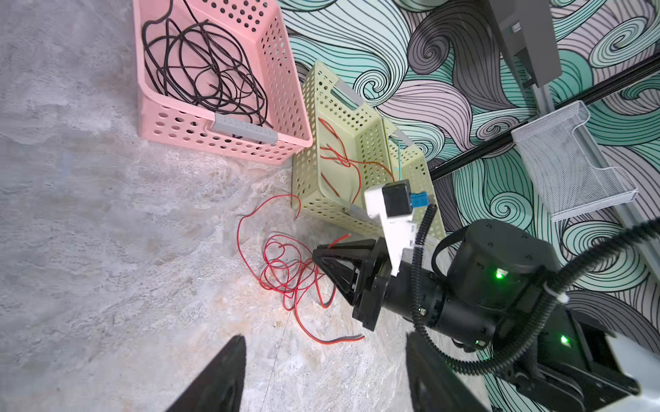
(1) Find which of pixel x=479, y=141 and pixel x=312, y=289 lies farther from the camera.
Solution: pixel x=479, y=141
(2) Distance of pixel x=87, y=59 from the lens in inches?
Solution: 10.3 inches
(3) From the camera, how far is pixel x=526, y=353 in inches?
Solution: 7.8 inches
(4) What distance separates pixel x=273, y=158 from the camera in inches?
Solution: 14.6 inches
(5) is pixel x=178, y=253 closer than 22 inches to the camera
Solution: yes
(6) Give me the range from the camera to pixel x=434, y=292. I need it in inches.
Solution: 9.4 inches
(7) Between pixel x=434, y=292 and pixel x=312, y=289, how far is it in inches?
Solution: 7.2 inches
